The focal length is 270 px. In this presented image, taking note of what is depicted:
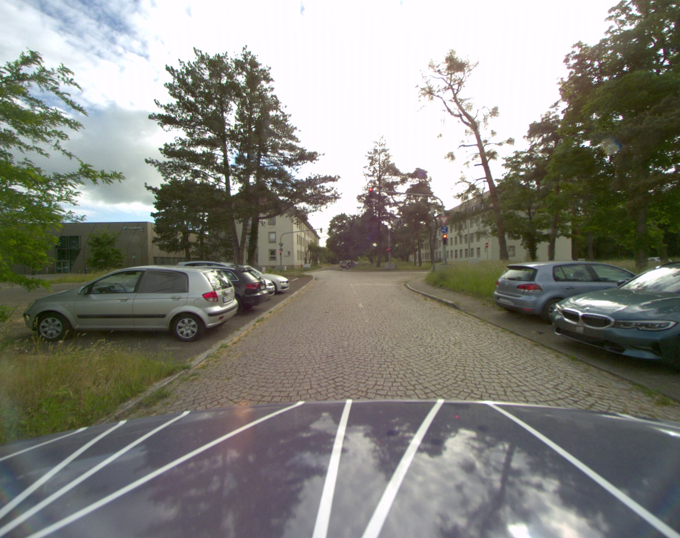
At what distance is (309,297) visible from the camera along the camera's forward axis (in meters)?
13.3

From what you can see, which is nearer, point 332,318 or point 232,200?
point 332,318

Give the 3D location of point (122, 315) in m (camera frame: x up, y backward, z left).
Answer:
(-0.87, -5.32, 4.11)

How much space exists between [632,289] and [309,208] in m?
24.0

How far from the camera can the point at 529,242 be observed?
2992 cm

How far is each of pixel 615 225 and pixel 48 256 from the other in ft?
96.4

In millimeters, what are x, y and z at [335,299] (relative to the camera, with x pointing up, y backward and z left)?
(-1330, -11949, 151)

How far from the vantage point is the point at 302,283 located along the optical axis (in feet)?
68.5

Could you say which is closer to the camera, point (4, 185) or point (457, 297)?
point (4, 185)

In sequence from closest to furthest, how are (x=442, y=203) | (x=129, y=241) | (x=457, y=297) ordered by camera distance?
(x=457, y=297) → (x=442, y=203) → (x=129, y=241)

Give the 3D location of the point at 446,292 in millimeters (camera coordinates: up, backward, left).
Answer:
(-1092, -12372, -4990)

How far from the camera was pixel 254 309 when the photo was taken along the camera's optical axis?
814cm

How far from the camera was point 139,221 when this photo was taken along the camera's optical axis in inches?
2151

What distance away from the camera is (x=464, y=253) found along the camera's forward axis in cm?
6632

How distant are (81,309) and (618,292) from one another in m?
10.3

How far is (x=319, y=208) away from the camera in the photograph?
88.8 feet

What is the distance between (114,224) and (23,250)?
61941mm

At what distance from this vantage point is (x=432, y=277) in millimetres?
16957

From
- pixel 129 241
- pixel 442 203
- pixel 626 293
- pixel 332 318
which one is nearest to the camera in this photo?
pixel 626 293

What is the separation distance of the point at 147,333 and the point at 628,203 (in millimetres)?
13503

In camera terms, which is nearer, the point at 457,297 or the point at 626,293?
the point at 626,293

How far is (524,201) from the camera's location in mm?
27846

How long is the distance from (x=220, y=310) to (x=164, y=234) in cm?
5208
